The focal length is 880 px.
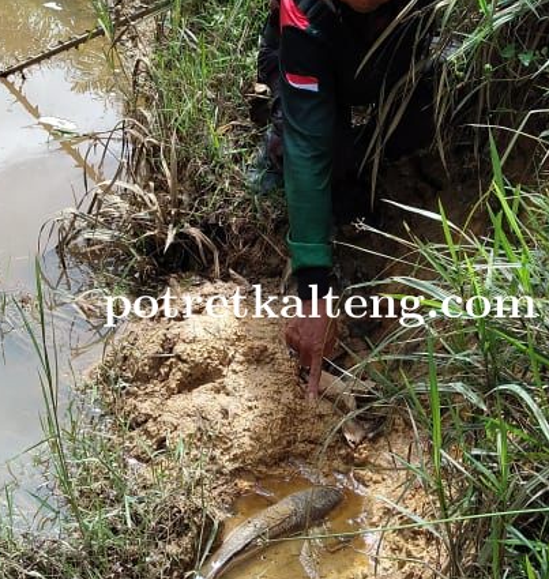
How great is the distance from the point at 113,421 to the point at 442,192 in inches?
52.7

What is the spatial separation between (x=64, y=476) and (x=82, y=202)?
1.56 meters

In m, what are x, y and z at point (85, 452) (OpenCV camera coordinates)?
(-0.51, 0.44, 2.39)

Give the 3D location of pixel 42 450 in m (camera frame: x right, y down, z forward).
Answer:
(-0.68, 0.47, 2.64)

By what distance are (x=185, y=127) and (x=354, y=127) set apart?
0.66m

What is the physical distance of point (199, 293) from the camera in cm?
310

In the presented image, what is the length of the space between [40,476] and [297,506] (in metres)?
0.75

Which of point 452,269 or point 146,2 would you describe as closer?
point 452,269

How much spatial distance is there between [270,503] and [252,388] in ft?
1.17

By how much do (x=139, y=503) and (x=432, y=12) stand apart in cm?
171

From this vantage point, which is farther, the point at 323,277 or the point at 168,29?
the point at 168,29

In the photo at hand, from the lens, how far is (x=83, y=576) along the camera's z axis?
2.19m

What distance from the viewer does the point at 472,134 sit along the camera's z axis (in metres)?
2.91

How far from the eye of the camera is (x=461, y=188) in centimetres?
299

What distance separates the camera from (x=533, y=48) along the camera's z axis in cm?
263

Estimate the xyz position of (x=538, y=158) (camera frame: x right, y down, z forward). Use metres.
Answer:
(0.82, -0.41, 2.70)

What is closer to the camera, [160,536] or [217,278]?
[160,536]

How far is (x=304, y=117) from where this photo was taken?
262 centimetres

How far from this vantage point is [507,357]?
1.84 meters

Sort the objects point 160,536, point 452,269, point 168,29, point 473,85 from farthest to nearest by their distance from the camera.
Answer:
point 168,29
point 473,85
point 160,536
point 452,269

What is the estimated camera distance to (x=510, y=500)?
1.72 m

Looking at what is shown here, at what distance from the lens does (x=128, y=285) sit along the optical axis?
3252mm

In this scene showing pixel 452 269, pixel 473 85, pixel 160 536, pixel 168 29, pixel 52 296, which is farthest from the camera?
pixel 168 29
